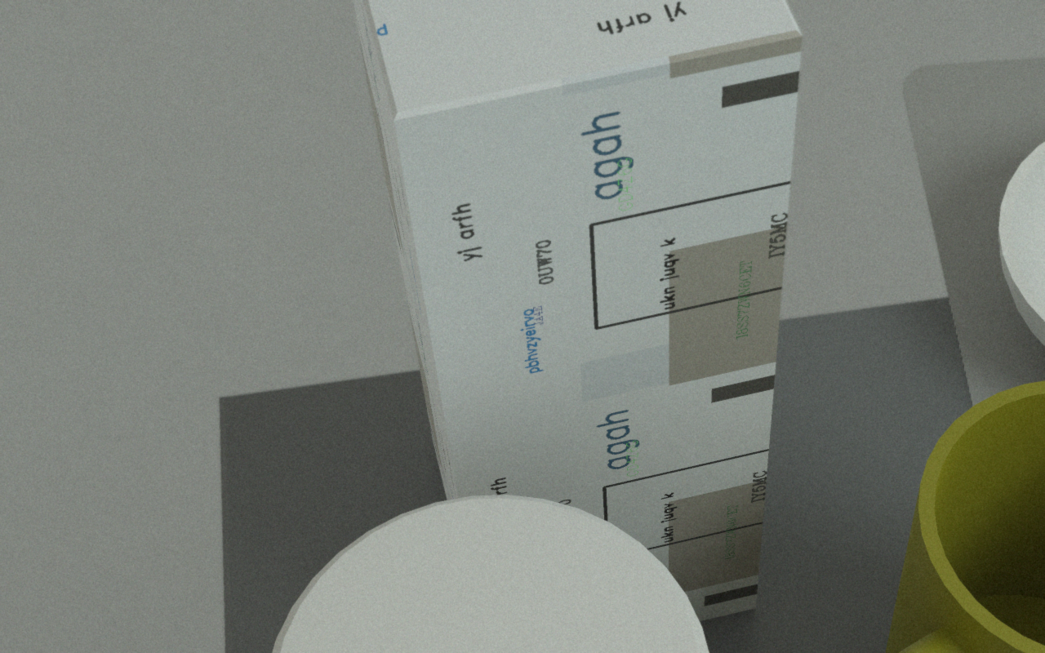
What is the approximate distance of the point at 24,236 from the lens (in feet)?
5.84

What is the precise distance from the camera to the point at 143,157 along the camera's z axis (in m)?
1.84

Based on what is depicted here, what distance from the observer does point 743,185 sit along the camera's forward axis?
0.30 m

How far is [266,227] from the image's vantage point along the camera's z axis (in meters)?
1.77

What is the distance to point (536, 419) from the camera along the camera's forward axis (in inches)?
13.55

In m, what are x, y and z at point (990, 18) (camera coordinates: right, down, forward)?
(0.494, -0.325, 1.885)

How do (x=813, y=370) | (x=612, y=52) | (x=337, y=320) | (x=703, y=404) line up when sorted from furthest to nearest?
(x=337, y=320) > (x=813, y=370) > (x=703, y=404) > (x=612, y=52)

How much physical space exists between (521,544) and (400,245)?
0.09 metres

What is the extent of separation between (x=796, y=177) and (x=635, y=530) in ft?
4.64

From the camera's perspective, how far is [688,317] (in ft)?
1.08

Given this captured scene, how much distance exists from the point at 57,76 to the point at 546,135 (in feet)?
5.67

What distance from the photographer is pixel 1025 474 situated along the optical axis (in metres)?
0.38

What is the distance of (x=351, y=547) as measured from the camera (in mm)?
320

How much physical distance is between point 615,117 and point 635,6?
18 mm

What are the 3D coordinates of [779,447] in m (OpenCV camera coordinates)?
(0.065, 0.031, 0.453)

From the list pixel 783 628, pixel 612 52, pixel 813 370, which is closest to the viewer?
pixel 612 52

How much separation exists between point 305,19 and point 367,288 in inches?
15.52

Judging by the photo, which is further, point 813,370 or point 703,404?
point 813,370

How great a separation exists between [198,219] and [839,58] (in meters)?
0.68

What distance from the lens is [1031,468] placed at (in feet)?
1.23

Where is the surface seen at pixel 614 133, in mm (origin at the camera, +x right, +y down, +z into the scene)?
(15, -31, 288)

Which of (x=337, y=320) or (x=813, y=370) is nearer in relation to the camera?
(x=813, y=370)

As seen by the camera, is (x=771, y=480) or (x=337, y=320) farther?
(x=337, y=320)
